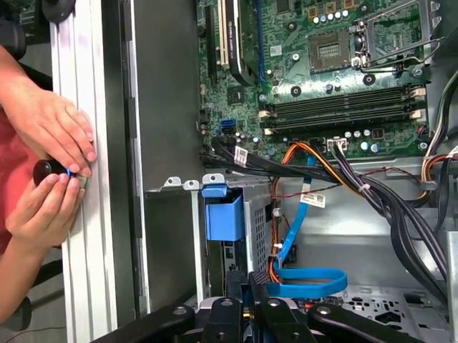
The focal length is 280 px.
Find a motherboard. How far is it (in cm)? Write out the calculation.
Position in the image: (323, 73)
Edge pixels: (200, 80), (426, 78)
Size in the image = √((426 - 200)² + (80 - 78)²) = 226 px
Physical size ≈ 24.9 cm
Distance = focal length × physical size / size in the image = 280 × 24.9 / 226 = 30.8 cm
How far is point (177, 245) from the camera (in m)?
0.292
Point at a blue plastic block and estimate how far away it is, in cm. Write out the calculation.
Position in the image: (225, 217)
Edge pixels: (206, 220), (243, 217)
Size in the image = √((243 - 206)² + (220 - 217)²) = 37 px
Physical size ≈ 2.7 cm
Distance = focal length × physical size / size in the image = 280 × 2.7 / 37 = 20.4 cm
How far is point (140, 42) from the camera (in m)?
0.230
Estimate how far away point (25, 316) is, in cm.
62.3
